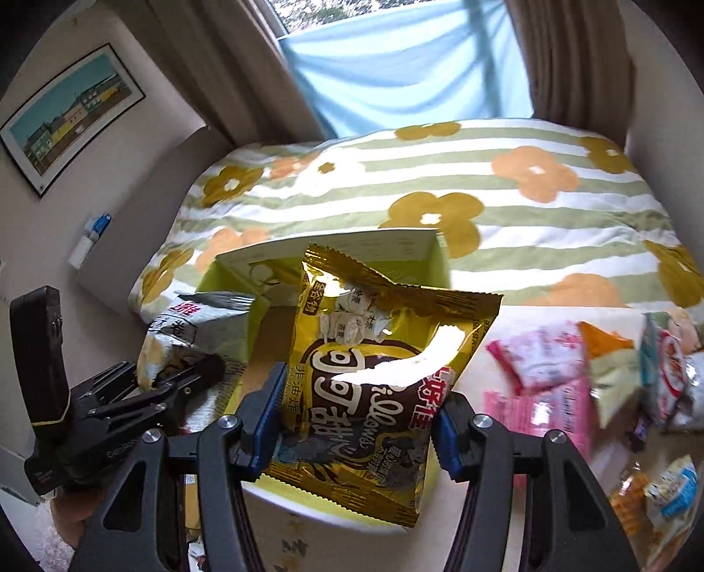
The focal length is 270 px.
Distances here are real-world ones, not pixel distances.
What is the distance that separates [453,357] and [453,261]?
54.2 centimetres

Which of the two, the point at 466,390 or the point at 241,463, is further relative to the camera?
the point at 466,390

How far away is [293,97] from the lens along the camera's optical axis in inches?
42.43

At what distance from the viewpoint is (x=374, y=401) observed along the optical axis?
0.091 m

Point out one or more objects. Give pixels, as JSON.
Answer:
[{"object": "chip bag", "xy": [184, 326]}]

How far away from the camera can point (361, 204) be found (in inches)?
31.45

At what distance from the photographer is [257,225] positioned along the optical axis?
3.015 ft

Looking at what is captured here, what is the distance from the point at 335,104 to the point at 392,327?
1.534 meters

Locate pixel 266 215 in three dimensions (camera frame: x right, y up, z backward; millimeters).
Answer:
(-321, 319, -946)

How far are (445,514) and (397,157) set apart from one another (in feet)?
3.269

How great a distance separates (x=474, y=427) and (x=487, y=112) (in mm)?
1511

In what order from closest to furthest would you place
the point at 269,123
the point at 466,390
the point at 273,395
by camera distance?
1. the point at 273,395
2. the point at 466,390
3. the point at 269,123

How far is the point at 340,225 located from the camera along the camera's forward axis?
0.776 meters

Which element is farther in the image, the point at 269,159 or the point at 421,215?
the point at 269,159

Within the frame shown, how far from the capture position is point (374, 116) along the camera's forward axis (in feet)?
3.955

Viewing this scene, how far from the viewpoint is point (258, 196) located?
1014 mm

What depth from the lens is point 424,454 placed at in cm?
9.2

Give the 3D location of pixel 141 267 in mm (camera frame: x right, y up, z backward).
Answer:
(-973, 154, -958)
